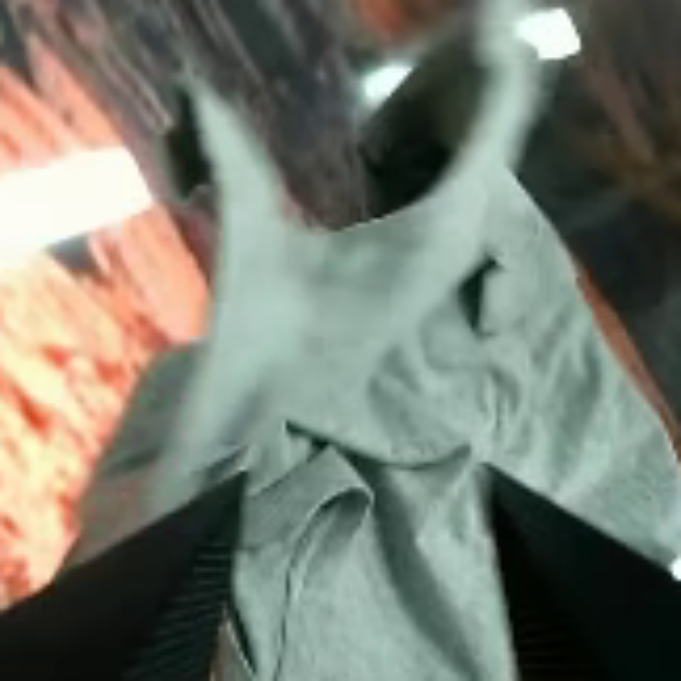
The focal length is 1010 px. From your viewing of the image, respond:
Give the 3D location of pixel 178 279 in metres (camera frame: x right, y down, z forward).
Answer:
(-0.072, -0.027, 0.450)

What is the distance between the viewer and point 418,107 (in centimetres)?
51.5

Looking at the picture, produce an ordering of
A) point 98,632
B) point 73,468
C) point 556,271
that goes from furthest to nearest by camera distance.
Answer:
1. point 556,271
2. point 73,468
3. point 98,632

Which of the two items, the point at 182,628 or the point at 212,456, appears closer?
the point at 182,628

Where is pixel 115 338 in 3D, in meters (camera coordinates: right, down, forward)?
(-0.094, -0.001, 0.425)

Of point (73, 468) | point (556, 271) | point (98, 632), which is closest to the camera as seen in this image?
point (98, 632)

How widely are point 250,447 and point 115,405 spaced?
0.058 m

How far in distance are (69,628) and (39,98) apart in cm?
36.1

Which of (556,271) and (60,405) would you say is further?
(556,271)

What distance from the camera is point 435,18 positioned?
587 mm

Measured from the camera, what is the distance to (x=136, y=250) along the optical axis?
17.33 inches

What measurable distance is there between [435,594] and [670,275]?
0.341m

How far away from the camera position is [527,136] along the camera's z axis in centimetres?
62.7

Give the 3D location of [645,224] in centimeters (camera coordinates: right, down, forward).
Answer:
(20.8, -7.9, 68.7)

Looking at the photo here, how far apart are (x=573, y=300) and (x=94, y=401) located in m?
0.306

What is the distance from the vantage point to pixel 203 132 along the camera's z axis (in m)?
0.473

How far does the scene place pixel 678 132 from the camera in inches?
28.77

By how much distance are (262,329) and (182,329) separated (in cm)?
3.6

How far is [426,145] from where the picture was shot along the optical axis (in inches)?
20.89

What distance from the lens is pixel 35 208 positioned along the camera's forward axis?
41.6cm

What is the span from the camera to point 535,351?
56.7 cm

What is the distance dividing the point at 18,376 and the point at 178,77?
0.163 m

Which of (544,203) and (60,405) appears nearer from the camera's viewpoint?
(60,405)
